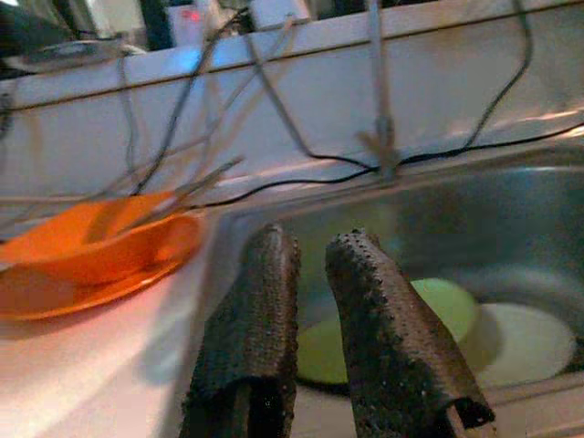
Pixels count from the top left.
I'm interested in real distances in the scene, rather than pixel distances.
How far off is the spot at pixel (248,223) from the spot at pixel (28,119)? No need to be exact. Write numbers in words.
thirty-five centimetres
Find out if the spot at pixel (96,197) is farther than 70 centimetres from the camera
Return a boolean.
false
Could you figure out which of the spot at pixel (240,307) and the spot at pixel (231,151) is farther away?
the spot at pixel (231,151)
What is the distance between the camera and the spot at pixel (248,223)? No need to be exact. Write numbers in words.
forty-nine centimetres
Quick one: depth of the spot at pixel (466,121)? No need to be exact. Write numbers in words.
fifty-nine centimetres
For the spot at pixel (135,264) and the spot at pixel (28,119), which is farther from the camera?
the spot at pixel (28,119)
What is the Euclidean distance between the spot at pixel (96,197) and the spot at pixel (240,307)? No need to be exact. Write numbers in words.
fifty-six centimetres
